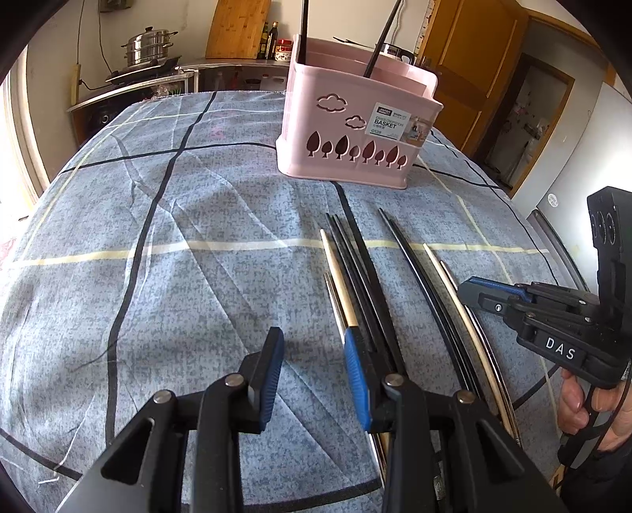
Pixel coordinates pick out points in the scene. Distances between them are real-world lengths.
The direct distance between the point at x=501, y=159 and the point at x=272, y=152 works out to 392.4cm.
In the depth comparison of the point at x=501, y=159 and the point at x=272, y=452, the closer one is the point at x=272, y=452.
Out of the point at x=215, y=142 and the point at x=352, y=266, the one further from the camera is the point at x=215, y=142.
